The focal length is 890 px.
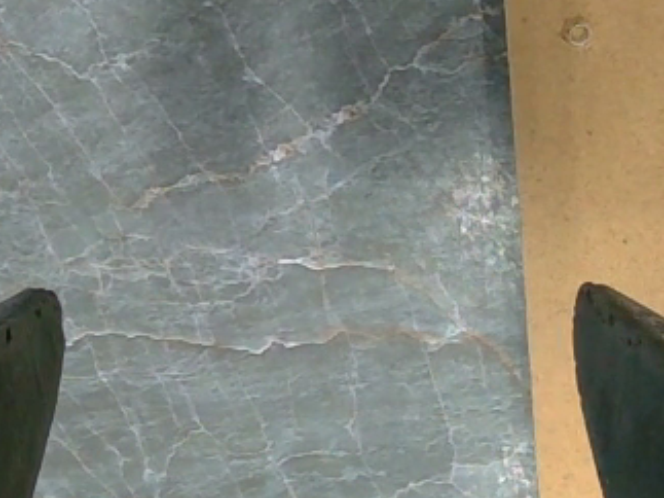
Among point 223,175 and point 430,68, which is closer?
point 430,68

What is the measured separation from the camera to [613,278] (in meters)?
0.17

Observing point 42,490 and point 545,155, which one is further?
point 42,490

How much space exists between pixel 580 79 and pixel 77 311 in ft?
0.42

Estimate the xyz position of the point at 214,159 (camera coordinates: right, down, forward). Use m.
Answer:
(-0.025, -0.019, 0.185)

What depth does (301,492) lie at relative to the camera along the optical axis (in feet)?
0.74

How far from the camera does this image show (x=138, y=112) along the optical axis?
0.18 metres

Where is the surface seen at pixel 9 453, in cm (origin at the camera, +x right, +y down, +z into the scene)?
(-4.5, 2.8, 12.4)

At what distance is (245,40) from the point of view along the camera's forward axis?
0.560 feet

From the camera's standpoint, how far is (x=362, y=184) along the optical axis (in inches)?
7.10

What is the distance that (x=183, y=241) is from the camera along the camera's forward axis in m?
0.20

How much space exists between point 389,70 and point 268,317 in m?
0.07

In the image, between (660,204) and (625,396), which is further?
(660,204)

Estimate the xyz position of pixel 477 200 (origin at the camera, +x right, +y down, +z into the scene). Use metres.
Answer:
(0.029, -0.010, 0.177)

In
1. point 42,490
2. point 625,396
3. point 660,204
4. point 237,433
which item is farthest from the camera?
point 42,490

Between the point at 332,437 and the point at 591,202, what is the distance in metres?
0.09

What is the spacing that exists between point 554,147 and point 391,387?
69mm

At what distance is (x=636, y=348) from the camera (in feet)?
0.39

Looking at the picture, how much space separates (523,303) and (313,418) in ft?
0.20

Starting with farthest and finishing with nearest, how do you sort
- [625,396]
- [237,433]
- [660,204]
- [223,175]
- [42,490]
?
[42,490]
[237,433]
[223,175]
[660,204]
[625,396]

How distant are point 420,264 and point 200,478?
8.9 centimetres

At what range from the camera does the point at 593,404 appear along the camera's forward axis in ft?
0.46

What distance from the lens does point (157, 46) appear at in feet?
0.58
